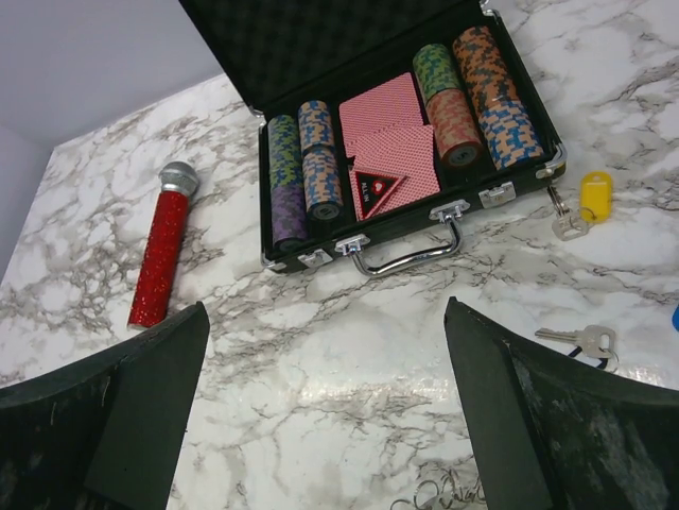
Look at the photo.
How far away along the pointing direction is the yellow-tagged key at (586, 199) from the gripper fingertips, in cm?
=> 17.6 centimetres
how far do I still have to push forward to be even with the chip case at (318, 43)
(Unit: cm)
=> 41.5 centimetres
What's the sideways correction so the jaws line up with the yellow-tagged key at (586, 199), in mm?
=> 210 millimetres to the right
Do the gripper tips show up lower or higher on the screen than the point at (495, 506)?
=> higher
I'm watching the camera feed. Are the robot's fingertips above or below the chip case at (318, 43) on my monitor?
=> below
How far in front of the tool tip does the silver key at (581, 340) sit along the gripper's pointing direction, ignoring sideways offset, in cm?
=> 7.0 centimetres
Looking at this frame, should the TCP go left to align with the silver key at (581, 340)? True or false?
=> false
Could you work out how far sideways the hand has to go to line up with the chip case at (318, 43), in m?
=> 0.018 metres to the left
